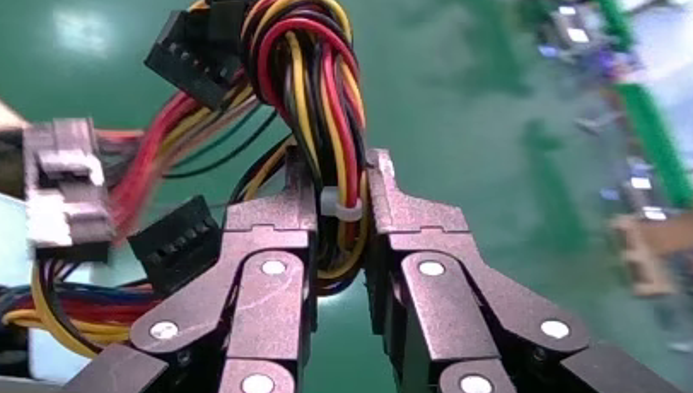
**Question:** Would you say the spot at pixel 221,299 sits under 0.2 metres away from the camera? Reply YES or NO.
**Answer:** YES

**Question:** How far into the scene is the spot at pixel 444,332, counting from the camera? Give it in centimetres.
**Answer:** 10.1 centimetres

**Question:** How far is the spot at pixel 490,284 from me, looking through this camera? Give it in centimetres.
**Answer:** 11.3 centimetres

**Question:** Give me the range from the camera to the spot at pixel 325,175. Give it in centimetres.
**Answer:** 14.3 centimetres

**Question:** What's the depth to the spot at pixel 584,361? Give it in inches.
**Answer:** 3.8 inches

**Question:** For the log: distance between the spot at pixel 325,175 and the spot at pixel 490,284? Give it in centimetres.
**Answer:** 4.3 centimetres

